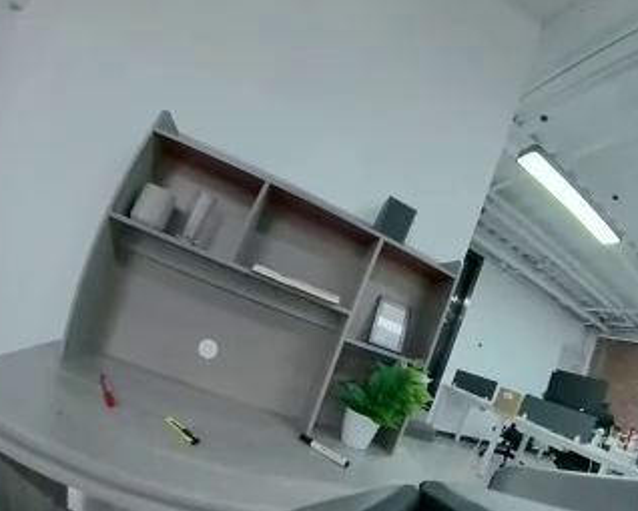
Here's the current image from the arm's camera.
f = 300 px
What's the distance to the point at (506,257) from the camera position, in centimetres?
344.6cm.
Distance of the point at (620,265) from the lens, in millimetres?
2362mm.
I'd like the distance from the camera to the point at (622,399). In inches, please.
103.1in.
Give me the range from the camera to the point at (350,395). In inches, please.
28.4in.
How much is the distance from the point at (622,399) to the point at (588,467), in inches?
96.9in.
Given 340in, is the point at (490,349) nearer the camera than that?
Yes.
